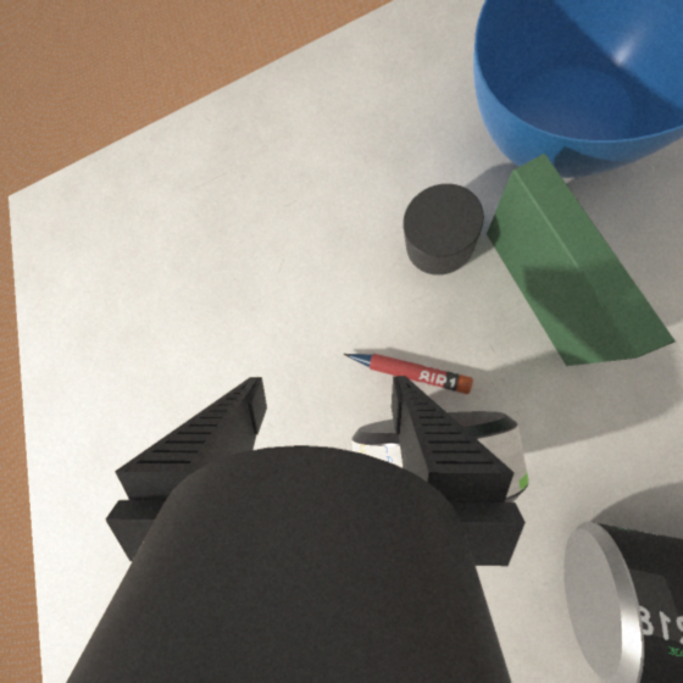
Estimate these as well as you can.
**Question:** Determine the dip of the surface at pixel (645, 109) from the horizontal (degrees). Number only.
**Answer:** 55

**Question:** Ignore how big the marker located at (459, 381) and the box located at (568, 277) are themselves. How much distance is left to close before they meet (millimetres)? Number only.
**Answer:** 53

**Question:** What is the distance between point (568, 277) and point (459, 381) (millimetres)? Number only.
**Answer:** 83

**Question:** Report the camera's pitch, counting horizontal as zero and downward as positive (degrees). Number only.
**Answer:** 74

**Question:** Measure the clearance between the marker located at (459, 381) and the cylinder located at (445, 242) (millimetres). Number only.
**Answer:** 63

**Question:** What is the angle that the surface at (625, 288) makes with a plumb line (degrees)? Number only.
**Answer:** 90

